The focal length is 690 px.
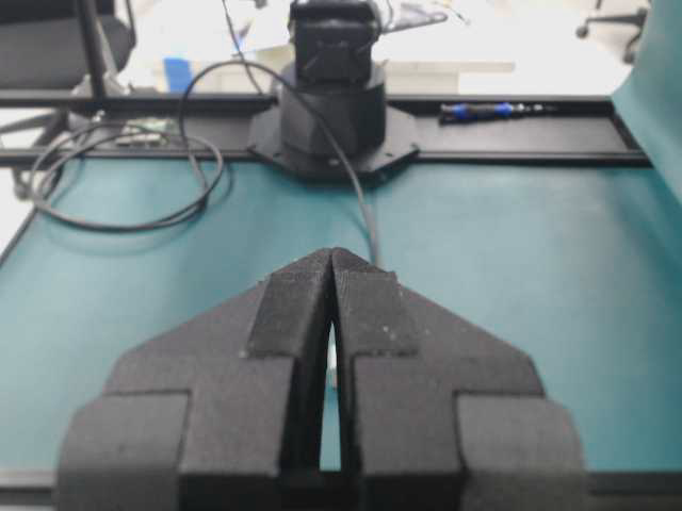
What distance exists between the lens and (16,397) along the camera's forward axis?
16.64 inches

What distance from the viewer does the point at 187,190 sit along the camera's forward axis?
631mm

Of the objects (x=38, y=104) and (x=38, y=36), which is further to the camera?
(x=38, y=36)

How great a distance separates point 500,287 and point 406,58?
2.036 ft

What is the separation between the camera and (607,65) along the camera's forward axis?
2837mm

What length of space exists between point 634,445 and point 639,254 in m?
0.210

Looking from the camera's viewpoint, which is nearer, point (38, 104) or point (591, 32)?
point (38, 104)

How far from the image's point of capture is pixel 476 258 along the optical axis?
1.782ft

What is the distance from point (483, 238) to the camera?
567mm

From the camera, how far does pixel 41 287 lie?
1.663 feet

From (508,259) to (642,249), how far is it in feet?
0.381

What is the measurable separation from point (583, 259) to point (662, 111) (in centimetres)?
15.4

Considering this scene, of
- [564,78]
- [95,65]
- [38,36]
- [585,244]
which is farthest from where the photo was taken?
[564,78]

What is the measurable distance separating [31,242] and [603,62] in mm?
2809

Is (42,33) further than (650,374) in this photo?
Yes

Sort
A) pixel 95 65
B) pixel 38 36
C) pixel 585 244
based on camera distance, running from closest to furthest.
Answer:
pixel 585 244 < pixel 95 65 < pixel 38 36

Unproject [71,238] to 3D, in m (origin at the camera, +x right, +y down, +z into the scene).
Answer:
(-0.214, -0.021, 0.560)

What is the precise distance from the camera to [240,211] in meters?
0.606

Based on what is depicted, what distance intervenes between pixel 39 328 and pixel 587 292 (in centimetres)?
39.2

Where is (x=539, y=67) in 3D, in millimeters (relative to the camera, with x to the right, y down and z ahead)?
(809, -789, 2758)

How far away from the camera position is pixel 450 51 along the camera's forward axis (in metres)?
1.070

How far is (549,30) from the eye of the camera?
321.0 centimetres

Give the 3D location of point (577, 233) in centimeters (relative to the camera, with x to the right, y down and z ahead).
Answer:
(20.2, -2.7, 58.2)
